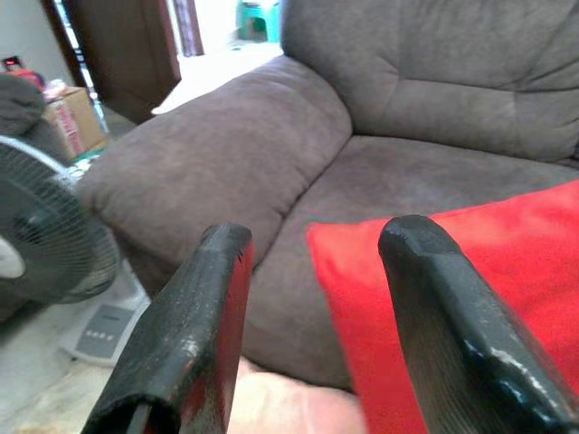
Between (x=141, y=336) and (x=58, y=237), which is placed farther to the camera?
(x=58, y=237)

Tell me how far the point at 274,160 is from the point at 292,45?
418 millimetres

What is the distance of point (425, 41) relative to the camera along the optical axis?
764 mm

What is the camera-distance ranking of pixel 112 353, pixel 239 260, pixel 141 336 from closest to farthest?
pixel 141 336 < pixel 239 260 < pixel 112 353

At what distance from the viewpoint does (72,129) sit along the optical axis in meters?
1.136

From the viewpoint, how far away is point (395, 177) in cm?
67.7

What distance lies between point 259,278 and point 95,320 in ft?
1.953

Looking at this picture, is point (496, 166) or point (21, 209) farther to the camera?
point (496, 166)

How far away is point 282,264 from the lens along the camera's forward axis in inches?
21.38

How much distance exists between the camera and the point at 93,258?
2.208 feet

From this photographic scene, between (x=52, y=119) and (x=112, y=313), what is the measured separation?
603 mm

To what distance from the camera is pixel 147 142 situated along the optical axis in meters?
0.526

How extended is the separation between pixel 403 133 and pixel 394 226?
2.585 feet

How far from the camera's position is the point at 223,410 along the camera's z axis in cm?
6.8

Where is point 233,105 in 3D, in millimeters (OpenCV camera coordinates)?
(-101, -193, 637)

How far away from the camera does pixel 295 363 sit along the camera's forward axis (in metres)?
0.529

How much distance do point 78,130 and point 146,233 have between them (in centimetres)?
88.0

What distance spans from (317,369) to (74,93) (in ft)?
3.644

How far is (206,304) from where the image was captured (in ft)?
0.207

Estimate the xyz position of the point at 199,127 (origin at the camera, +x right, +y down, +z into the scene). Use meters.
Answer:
(-0.142, -0.136, 0.564)

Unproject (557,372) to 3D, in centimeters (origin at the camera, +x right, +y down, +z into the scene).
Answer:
(4.2, 2.5, 5.7)

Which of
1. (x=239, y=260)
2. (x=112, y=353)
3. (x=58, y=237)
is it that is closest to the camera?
(x=239, y=260)

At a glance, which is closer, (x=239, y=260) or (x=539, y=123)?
(x=239, y=260)
